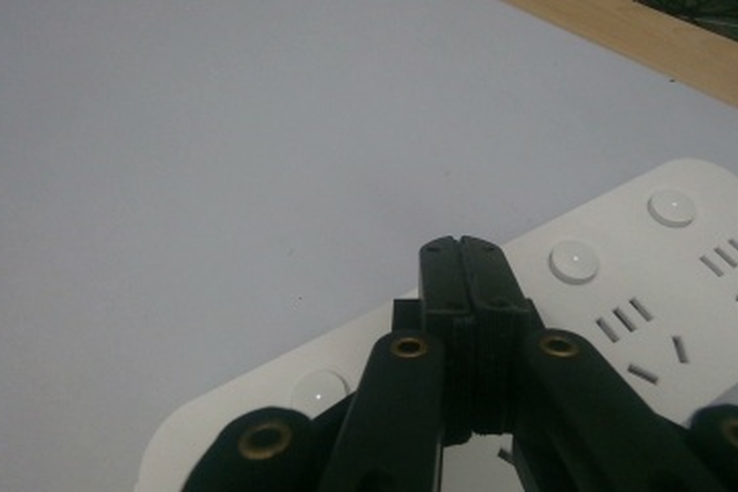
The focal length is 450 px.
How wide must the gripper open to fit around the round switch button at (575, 263)?
a) 0.6 inches
b) 4.4 inches
c) 1.1 inches
d) 2.2 inches
Answer:
a
Depth estimate for the power strip, please.
a) 7.7 inches
b) 5.4 inches
c) 15.9 inches
d) 11.1 inches
Answer:
b
